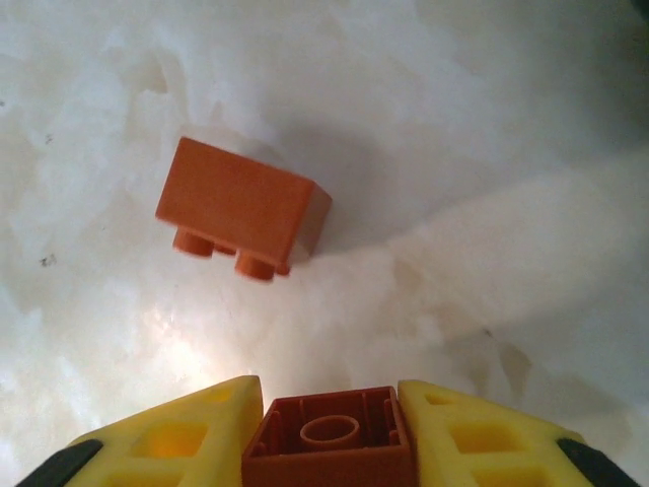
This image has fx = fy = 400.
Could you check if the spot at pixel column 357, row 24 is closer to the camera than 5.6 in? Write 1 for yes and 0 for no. 1
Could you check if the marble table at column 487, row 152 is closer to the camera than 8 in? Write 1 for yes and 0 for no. 1
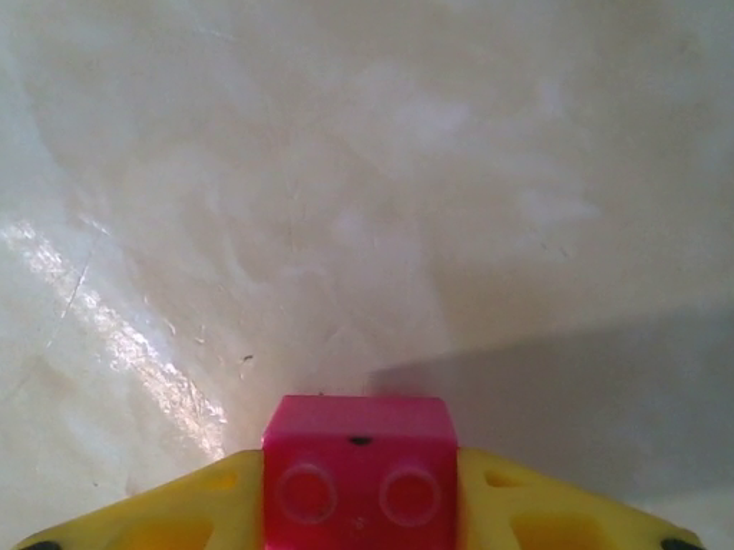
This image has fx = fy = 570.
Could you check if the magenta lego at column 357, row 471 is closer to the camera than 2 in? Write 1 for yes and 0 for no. 0
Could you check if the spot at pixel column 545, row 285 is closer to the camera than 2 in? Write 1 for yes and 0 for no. 0
